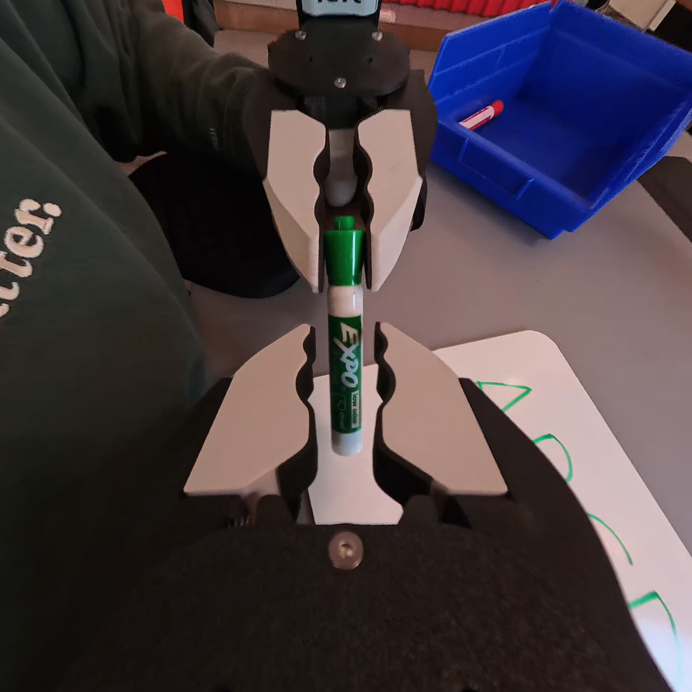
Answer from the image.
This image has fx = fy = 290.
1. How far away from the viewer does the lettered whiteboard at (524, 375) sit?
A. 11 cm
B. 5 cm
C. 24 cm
C. 24 cm
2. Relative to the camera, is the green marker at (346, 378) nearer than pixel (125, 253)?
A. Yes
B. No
A. Yes
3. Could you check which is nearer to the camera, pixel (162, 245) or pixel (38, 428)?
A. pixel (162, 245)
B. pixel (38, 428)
B. pixel (38, 428)
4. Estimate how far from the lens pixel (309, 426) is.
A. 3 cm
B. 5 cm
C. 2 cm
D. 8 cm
D. 8 cm
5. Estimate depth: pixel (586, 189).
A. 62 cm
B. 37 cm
B. 37 cm
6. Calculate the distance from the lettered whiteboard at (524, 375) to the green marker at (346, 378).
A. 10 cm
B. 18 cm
B. 18 cm
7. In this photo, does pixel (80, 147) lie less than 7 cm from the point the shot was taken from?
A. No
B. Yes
A. No
